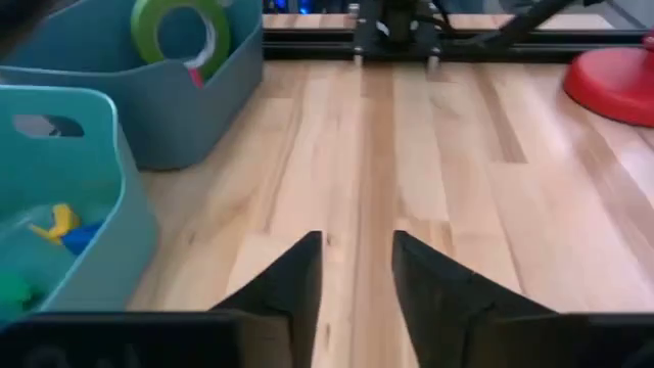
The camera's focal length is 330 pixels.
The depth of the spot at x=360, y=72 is 472 millimeters.
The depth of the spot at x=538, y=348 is 43 millimeters.
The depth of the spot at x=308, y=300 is 74 millimeters.
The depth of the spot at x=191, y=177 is 338 millimeters.
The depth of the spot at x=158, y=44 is 421 millimeters.
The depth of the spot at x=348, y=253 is 269 millimeters.
